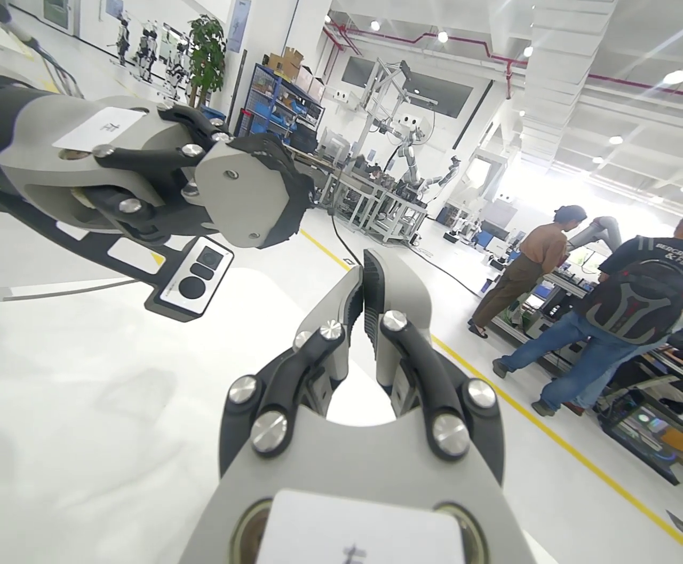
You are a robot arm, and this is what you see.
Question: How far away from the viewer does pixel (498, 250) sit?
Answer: 5.34 metres

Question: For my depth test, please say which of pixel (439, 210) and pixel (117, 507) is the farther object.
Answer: Pixel (439, 210)

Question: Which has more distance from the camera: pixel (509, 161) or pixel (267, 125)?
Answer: Pixel (509, 161)

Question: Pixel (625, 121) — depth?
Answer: 3.77 metres

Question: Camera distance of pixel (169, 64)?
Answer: 4.59 metres

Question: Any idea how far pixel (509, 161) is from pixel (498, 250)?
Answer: 2.08 metres

